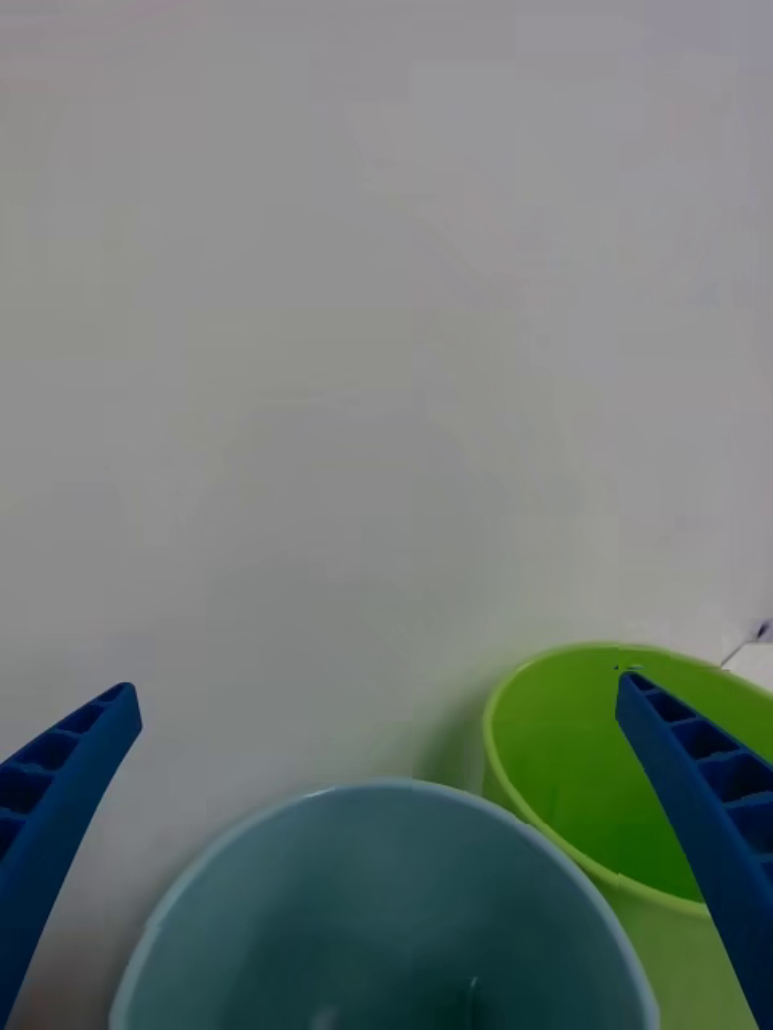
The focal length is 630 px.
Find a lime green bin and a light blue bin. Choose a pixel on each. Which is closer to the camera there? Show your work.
Lime green bin: pixel (564, 758), depth ≈ 37.3 cm
Light blue bin: pixel (369, 903), depth ≈ 28.0 cm
Compare the depths: 28.0 < 37.3
Closer to the camera: light blue bin
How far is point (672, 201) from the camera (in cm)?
31.9
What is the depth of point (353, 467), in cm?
23.6
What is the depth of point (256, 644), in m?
0.23
